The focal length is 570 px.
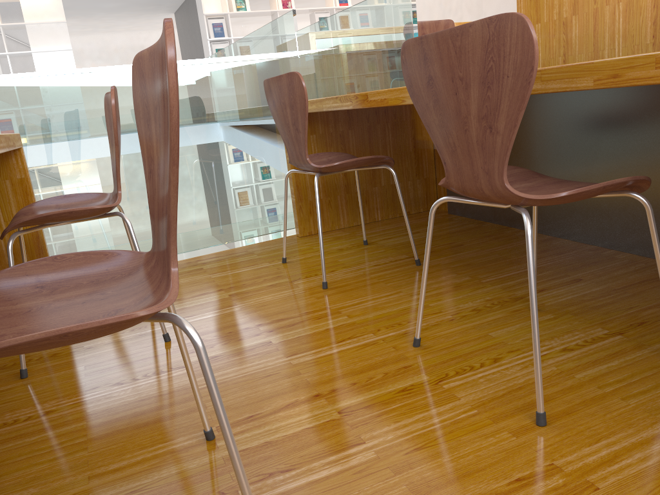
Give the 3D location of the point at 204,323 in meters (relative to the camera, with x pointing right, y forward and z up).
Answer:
(-0.37, 1.69, -0.22)

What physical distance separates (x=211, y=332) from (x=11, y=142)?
0.83m

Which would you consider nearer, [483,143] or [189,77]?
[483,143]

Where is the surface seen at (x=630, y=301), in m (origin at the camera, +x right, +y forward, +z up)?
(0.78, 1.49, -0.14)

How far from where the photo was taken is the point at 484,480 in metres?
0.88

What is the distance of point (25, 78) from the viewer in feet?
6.81

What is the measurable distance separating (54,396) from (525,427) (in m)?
1.04

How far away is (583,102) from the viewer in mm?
1920

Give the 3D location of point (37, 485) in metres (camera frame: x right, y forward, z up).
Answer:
(-0.51, 1.00, -0.42)

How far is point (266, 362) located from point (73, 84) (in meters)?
1.43

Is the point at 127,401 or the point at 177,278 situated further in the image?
the point at 127,401

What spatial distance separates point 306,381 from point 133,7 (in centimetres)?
905

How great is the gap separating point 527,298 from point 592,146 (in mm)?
675

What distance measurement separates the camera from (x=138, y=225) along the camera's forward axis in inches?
92.5

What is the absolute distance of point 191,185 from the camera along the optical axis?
2424mm

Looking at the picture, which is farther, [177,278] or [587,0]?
[587,0]

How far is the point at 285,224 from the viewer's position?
2187mm

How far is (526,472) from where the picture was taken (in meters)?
0.89

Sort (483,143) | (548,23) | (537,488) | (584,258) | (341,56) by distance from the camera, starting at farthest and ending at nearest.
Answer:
(341,56), (548,23), (584,258), (483,143), (537,488)

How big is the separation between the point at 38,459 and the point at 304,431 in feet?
1.66

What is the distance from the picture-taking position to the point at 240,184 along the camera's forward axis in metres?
2.53

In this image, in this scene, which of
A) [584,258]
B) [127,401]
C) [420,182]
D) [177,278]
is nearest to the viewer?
[177,278]

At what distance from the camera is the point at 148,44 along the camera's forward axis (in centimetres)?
1140
